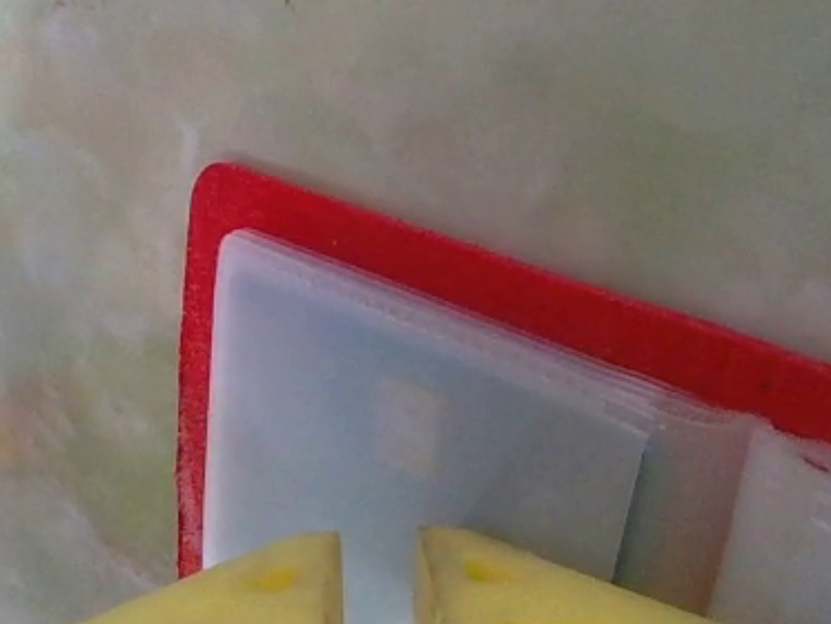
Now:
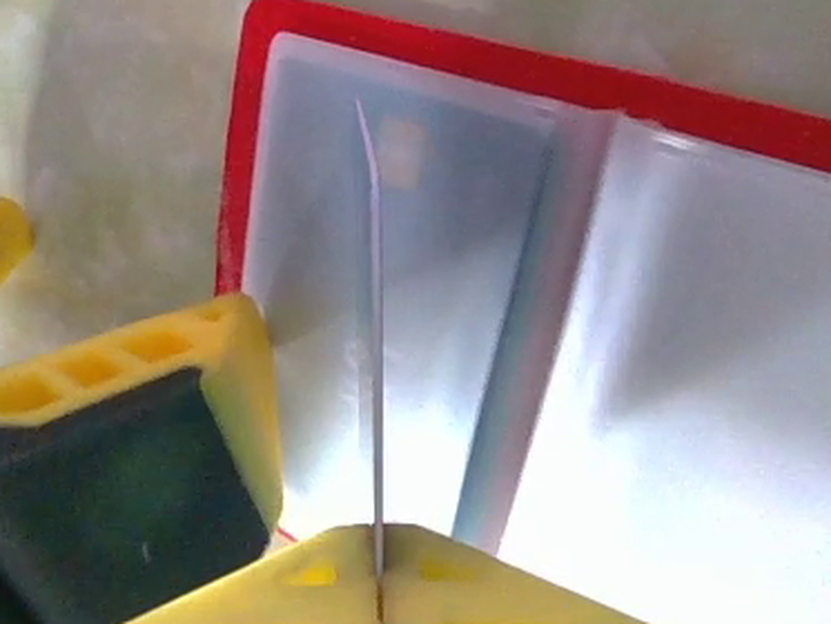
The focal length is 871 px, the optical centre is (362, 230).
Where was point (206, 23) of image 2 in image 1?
[144, 150]
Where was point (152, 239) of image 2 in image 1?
[102, 413]
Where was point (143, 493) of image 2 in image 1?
out of view
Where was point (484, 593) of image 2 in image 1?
on the gripper
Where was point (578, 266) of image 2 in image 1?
out of view
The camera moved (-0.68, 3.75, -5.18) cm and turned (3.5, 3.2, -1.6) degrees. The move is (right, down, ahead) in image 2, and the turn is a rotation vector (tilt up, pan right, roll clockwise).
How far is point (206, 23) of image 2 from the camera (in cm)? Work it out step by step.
Same point in image 1: (144, 150)
Lens distortion: small
With the camera's turn undone = (144, 150) rotated by (-3.5, -3.2, 1.6) degrees = (94, 196)
Parallax in y = 196 − 23 = 173 px
Pixels from centre = 196 − 230 = -34 px
Depth = (focal length × move down − pixels from centre × move ahead) ÷ parallax = (871 × 3.75 − (-34) × (-5.18)) ÷ 173 = (3266.25 − 176.12) ÷ 173 = 3090.13 ÷ 173 = 17.9 cm
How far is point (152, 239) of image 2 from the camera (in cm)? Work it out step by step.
Same point in image 1: (102, 413)
Lens distortion: small
With the camera's turn undone = (102, 413) rotated by (-3.5, -3.2, 1.6) degrees = (38, 465)
Parallax in y = 465 − 239 = 226 px
Pixels from centre = 465 − 230 = 235 px
Depth = (focal length × move down − pixels from centre × move ahead) ÷ parallax = (871 × 3.75 − 235 × (-5.18)) ÷ 226 = (3266.25 − (-1217.3)) ÷ 226 = 4483.55 ÷ 226 = 19.8 cm
